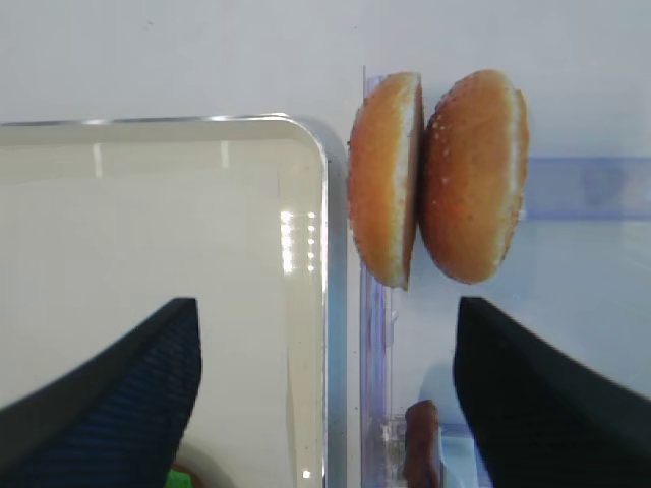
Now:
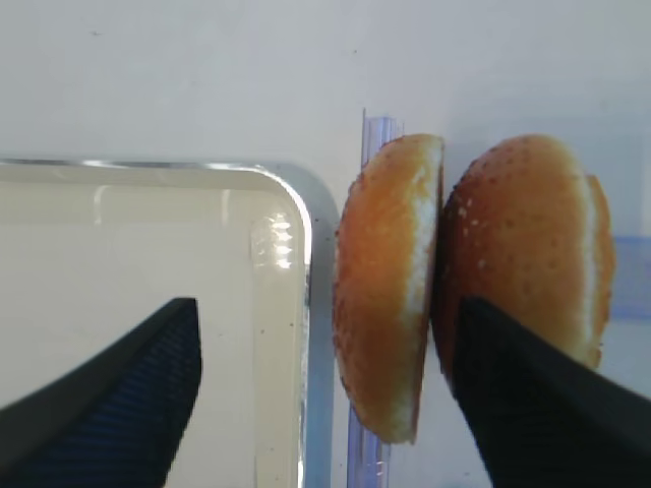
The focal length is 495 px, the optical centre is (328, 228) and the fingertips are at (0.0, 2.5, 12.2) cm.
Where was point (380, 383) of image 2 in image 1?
[380, 227]
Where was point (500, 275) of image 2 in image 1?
[458, 155]
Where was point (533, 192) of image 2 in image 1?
[478, 100]
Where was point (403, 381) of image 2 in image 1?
[395, 222]
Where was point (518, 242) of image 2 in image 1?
[469, 132]
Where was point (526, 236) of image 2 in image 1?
[473, 127]
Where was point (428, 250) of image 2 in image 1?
[410, 137]
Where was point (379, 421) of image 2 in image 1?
[380, 258]
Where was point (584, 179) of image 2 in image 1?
[512, 91]
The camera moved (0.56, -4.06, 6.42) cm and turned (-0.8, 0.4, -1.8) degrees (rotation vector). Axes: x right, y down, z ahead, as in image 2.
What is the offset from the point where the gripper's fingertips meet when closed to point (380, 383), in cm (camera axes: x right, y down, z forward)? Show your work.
Match in image 1: (380, 227)
Lens distortion: small
With the camera's turn undone = (380, 227) rotated by (0.8, -0.4, 1.8) degrees = (377, 222)
Parallax in y = 222 - 383 = -161 px
Pixels from centre = 222 - 228 = -6 px
Depth = (focal length * move down - pixels from centre * move ahead) / parallax = (495 * (-4.06) - (-6) * 6.42) / (-161) = (-2009.7 - (-38.52)) / (-161) = -1971.18 / (-161) = 12.2 cm
Right of the camera = (x - centre x) * depth / focal length = (380 - 328) * 12.2 / 495 = 1.3 cm
Down from the camera = (y - centre y) * depth / focal length = (383 - 228) * 12.2 / 495 = 3.8 cm
From the fingertips = (right, down, depth) - fingertips = (1.3, 3.8, 12.2) - (0.0, 2.5, 12.2) = (1.3, 1.3, 0.0) cm
Is that point where the fingertips would close? maybe
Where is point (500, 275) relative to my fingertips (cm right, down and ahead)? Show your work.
Match in image 1: (458, 155)
Lens distortion: small
With the camera's turn undone = (458, 155) rotated by (0.8, -0.4, 1.8) degrees = (457, 152)
Parallax in y = 152 - 275 = -123 px
Pixels from centre = 152 - 228 = -76 px
Depth = (focal length * move down - pixels from centre * move ahead) / parallax = (495 * (-4.06) - (-76) * 6.42) / (-123) = (-2009.7 - (-487.92)) / (-123) = -1521.78 / (-123) = 12.4 cm
Right of the camera = (x - centre x) * depth / focal length = (500 - 328) * 12.4 / 495 = 4.3 cm
Down from the camera = (y - centre y) * depth / focal length = (275 - 228) * 12.4 / 495 = 1.2 cm
From the fingertips = (right, down, depth) - fingertips = (4.3, 1.2, 12.4) - (0.0, 2.5, 12.2) = (4.3, -1.3, 0.2) cm
Is that point where the fingertips would close? maybe
